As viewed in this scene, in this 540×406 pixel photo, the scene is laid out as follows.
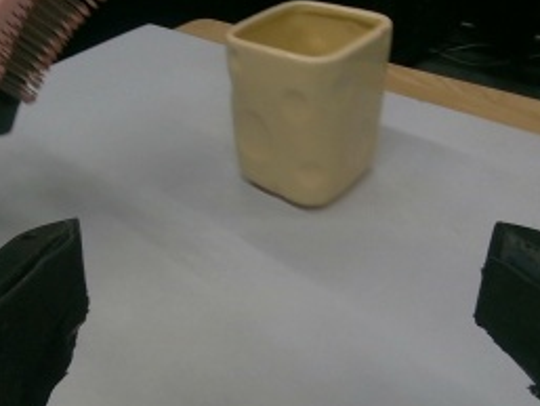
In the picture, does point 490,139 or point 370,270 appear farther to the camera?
point 490,139

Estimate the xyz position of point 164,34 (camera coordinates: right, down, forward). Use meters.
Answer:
(-0.139, -0.221, 0.598)

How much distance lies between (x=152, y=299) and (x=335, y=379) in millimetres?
115

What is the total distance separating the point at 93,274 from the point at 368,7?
1561mm

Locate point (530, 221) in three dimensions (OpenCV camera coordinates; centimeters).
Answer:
(16.7, 1.2, 30.5)

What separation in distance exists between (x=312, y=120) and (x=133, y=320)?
155mm

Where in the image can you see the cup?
(307, 99)

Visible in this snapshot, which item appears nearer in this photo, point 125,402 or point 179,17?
point 125,402

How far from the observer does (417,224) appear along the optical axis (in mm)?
309

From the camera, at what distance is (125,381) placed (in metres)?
0.228

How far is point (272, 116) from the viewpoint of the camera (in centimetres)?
28.4

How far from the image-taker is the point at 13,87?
0.201 meters

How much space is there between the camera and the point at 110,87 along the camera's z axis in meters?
0.489

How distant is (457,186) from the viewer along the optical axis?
337 millimetres

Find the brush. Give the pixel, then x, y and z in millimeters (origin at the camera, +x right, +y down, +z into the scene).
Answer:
(43,19), at (-92, -74, 181)

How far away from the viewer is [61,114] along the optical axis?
448 millimetres

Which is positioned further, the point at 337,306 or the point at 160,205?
the point at 160,205

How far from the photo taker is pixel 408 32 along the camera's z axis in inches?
69.18

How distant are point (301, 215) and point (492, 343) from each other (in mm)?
137
